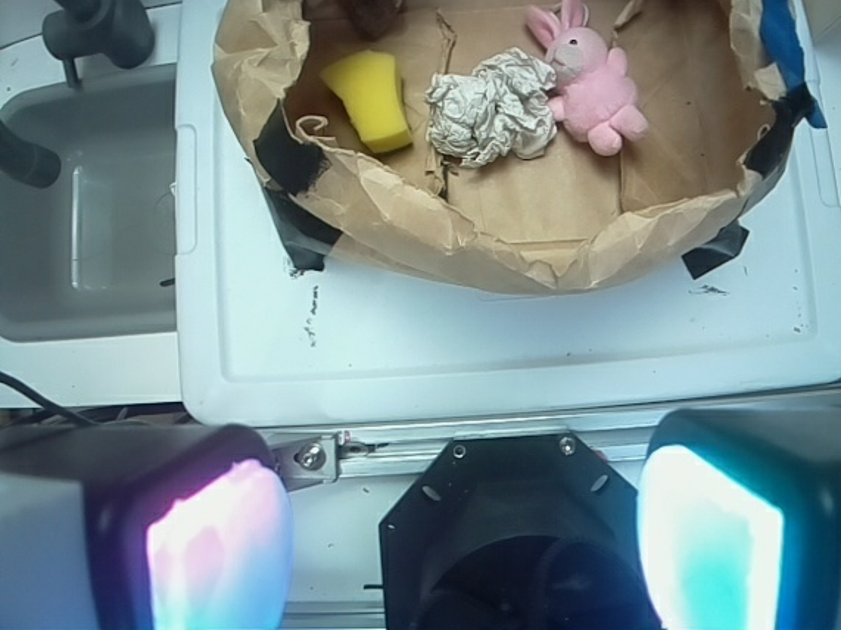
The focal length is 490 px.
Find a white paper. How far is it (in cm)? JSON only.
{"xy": [489, 103], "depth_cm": 25.0}
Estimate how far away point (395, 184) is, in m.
0.167
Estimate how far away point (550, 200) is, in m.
0.282
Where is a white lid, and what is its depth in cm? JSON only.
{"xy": [516, 351], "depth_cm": 27.8}
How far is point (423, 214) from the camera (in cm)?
16.6
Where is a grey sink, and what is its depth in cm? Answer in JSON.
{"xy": [81, 205], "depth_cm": 32.9}
